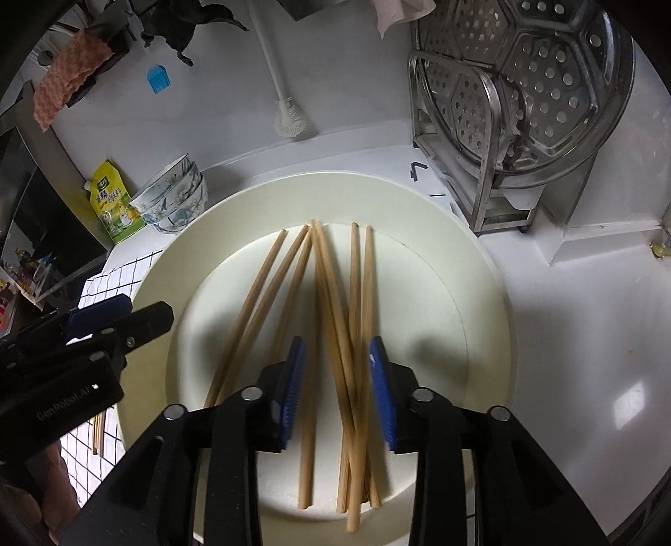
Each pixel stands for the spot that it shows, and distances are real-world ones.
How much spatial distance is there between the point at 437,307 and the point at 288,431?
0.148 meters

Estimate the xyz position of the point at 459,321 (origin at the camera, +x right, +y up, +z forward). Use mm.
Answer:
(90, -26, 174)

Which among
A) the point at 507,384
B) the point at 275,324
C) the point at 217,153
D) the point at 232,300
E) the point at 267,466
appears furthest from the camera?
the point at 217,153

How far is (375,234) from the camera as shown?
0.234 meters

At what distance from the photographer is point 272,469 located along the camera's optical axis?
0.462 feet

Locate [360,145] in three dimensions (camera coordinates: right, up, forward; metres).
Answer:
(0.038, 0.224, 0.369)

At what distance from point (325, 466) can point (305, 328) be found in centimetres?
10.4

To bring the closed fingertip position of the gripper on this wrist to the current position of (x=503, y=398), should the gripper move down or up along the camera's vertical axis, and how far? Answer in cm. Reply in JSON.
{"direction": "down", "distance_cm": 1.7}

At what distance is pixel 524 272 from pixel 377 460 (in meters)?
0.213

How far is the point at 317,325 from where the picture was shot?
0.197 m

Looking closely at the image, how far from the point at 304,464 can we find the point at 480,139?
299 millimetres

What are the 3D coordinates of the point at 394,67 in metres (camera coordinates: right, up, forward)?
(0.082, 0.312, 0.264)

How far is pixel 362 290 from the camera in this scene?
20.4 centimetres

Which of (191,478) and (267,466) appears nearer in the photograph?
(191,478)

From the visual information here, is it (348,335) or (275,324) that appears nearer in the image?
(348,335)

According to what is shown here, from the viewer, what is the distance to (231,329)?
21.2 cm

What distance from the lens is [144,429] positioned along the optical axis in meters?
0.135

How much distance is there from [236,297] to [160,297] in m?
0.080

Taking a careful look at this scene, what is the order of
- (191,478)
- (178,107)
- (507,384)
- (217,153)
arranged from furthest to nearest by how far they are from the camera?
1. (217,153)
2. (178,107)
3. (507,384)
4. (191,478)

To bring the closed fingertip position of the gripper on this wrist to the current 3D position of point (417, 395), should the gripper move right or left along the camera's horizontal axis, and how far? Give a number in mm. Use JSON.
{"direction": "right", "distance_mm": 25}

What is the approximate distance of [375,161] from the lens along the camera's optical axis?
0.351 meters

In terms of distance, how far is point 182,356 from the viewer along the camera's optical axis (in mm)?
206

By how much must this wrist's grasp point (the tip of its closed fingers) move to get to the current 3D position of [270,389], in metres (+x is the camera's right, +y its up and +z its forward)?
(-0.024, 0.001, -0.048)

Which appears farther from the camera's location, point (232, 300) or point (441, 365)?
point (232, 300)

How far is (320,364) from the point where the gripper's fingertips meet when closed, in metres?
0.056

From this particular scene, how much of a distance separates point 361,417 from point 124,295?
0.616ft

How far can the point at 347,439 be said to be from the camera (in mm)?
144
